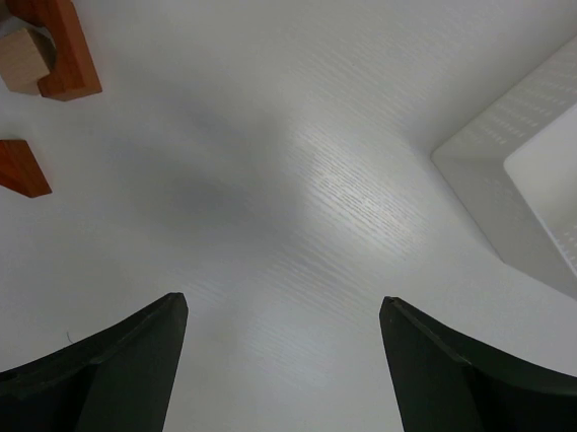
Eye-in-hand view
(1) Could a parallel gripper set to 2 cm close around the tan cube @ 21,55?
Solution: Nope.
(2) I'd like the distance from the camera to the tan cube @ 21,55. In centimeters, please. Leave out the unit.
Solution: 25
